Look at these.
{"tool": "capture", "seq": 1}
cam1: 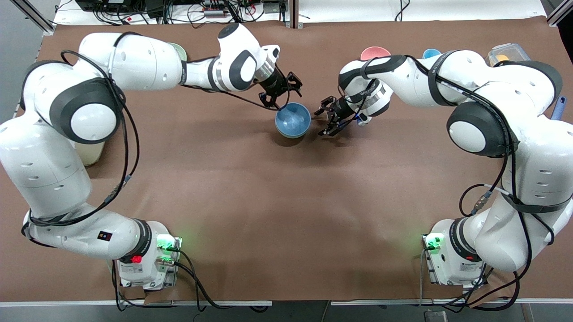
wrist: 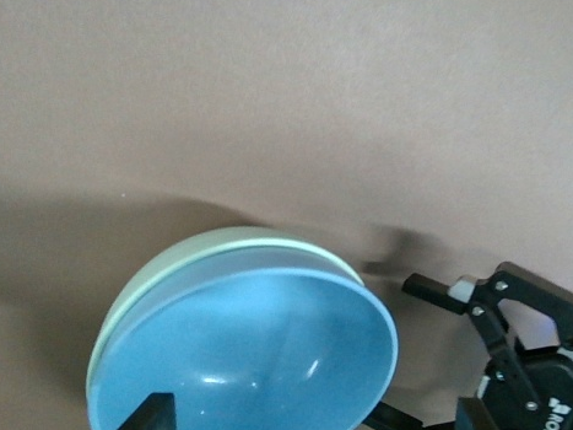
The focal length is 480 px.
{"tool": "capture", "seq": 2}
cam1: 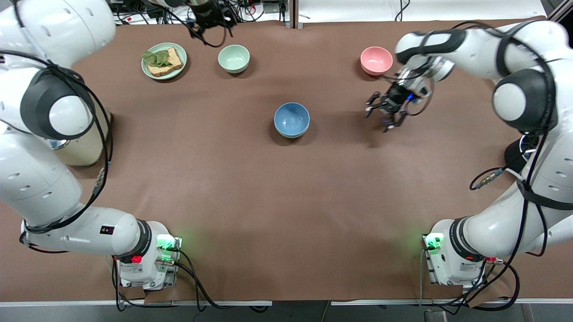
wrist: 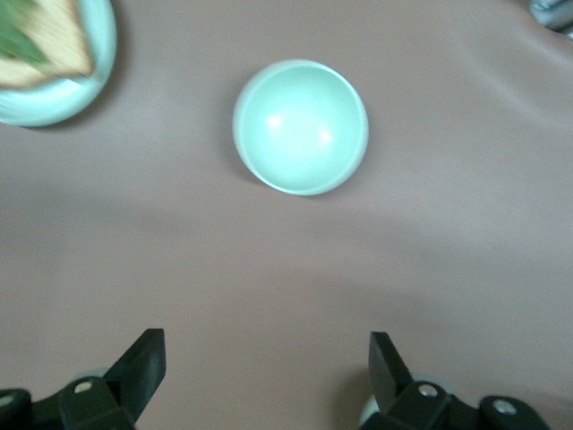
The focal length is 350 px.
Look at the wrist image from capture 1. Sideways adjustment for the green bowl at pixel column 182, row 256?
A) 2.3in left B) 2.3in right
A
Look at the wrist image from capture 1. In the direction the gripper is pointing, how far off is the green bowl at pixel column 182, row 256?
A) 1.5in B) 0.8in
A
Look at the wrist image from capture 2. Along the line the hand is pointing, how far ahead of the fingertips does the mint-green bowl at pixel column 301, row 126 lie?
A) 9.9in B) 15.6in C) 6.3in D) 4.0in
A
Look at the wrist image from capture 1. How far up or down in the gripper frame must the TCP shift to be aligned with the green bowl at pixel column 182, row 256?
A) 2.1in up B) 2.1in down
A
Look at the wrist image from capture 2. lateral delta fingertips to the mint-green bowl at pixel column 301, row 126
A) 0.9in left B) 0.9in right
B
